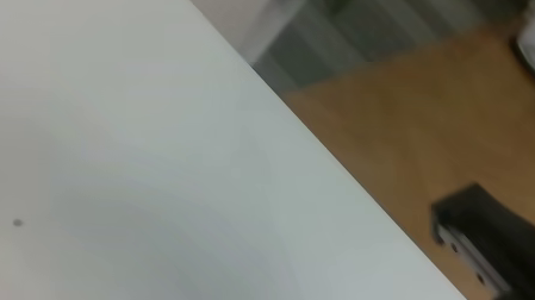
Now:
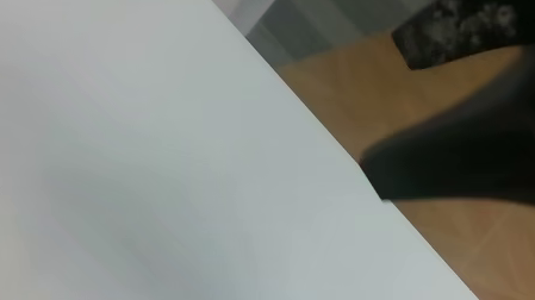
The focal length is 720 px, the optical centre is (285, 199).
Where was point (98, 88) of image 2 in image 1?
[115, 122]
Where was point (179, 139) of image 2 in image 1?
[192, 170]
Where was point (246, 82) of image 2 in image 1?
[255, 114]
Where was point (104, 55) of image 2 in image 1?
[120, 90]
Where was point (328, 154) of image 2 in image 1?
[335, 182]
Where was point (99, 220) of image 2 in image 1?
[117, 249]
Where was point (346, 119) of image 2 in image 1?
[351, 145]
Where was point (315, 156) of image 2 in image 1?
[323, 184]
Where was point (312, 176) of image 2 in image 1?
[320, 204]
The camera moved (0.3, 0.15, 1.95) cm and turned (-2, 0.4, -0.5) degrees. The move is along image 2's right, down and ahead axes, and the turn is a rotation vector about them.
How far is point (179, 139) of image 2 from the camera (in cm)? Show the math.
In image 1: (192, 170)
Lens distortion: small
Without the rotation = (192, 170) rotated by (2, -0.4, 0.5) degrees = (187, 144)
Disparity in x = 187 - 179 = 8 px, too small to triangulate
Depth by eye ≈ 54.4 cm
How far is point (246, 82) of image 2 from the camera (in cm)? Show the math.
In image 1: (255, 114)
Lens distortion: small
Without the rotation = (255, 114) rotated by (2, -0.4, 0.5) degrees = (251, 88)
Disparity in y = 88 - 82 = 6 px, too small to triangulate
Depth by eye ≈ 62.6 cm
